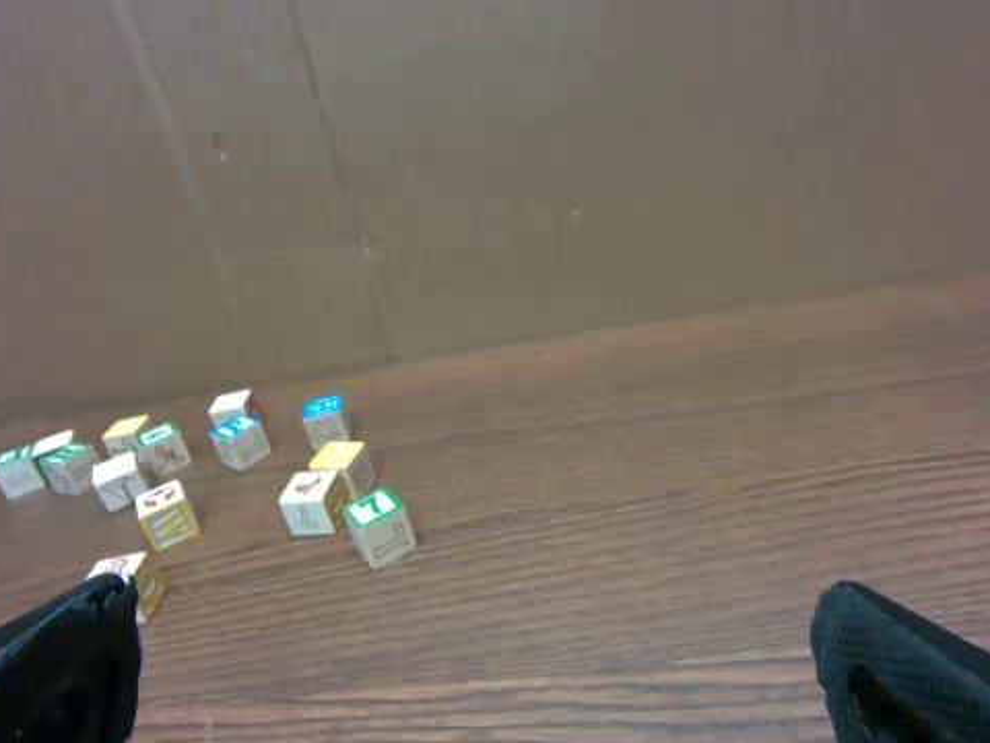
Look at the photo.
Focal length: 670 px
Relative to the gripper, how far over to the left or right is the teal-sided cube at [374, 514]? (in centimetres) No need to be exact. Left by 7 cm
How far is the teal-sided cube at [374, 514] in front of your fingers, counting only the direction they point? (in centimetres) No need to be exact. 24 cm
Is the separation between the pale wooden cube at [316, 496] and the tool tip below 70 cm? Yep
